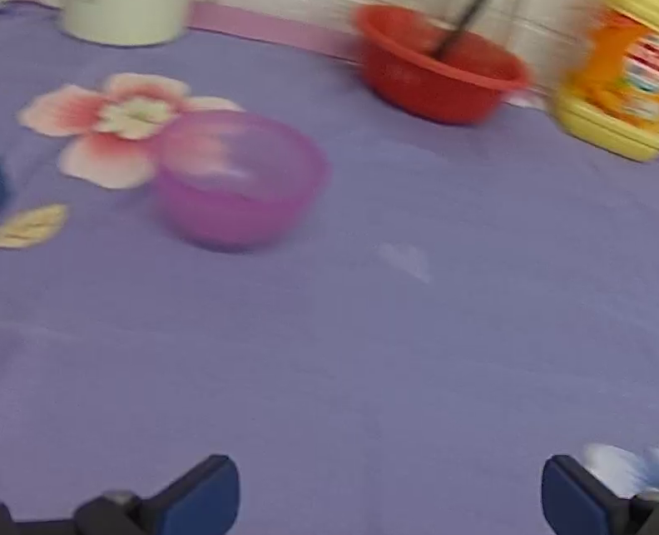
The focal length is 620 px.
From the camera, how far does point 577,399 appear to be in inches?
12.60

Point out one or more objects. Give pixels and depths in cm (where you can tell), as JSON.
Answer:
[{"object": "purple flowered tablecloth", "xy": [395, 344], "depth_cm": 31.9}, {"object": "translucent purple bowl", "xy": [240, 178]}]

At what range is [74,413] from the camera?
0.779 ft

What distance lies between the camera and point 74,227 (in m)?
0.323

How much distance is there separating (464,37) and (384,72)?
86 mm

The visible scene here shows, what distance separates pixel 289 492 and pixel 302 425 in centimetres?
3.5

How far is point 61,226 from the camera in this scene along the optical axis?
0.320 meters

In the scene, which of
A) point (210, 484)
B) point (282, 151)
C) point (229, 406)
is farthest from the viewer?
point (282, 151)

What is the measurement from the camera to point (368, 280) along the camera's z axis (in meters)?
0.353

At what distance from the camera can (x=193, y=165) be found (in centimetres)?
37.9

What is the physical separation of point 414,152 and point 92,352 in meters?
0.317

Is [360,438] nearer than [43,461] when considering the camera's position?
No

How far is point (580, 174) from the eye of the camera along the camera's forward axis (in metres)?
0.569

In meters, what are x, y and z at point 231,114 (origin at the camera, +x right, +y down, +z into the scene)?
(-0.062, -0.095, 0.376)

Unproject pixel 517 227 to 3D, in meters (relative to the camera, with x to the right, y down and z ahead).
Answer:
(0.140, -0.031, 0.449)

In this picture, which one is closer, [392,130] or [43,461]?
[43,461]

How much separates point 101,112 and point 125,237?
0.144m

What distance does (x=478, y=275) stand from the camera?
0.386 metres
